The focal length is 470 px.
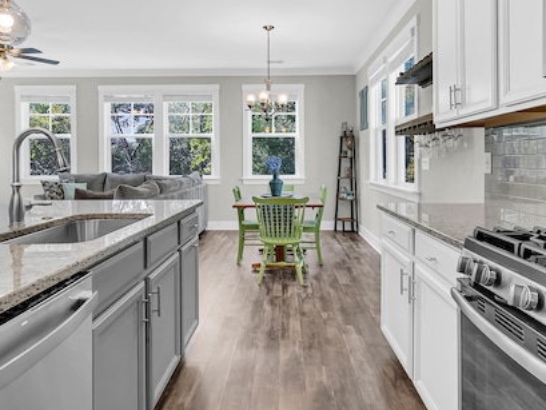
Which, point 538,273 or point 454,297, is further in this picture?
point 454,297

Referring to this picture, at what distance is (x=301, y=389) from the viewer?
7.74 ft

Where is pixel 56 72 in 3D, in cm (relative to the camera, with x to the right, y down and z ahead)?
(-362, -221, 771)

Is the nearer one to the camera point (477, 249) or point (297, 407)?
point (477, 249)

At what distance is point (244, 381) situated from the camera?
2445mm

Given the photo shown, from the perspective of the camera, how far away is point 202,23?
5.16m

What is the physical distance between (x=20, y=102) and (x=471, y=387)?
8476 millimetres

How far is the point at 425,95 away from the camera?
13.1ft

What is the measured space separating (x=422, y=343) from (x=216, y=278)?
2697mm

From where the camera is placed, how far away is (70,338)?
3.77 ft

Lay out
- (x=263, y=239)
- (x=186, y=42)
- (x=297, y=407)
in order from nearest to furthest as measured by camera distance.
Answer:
(x=297, y=407) → (x=263, y=239) → (x=186, y=42)

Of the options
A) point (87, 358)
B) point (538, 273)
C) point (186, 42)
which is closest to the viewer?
point (538, 273)

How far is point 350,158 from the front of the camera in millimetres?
7653

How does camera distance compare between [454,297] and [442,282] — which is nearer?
[454,297]

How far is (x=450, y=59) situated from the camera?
2.42 metres

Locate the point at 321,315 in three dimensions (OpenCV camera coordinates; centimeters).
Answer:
(35, 80, 343)

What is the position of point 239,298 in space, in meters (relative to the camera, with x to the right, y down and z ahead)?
(-0.27, 0.75, 3.85)

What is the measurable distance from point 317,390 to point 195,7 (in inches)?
151

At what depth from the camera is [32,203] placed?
2458 millimetres

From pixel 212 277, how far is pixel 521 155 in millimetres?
3027

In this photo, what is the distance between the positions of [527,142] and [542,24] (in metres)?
0.86

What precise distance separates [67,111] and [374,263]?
19.3ft

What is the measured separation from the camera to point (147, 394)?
75.2 inches
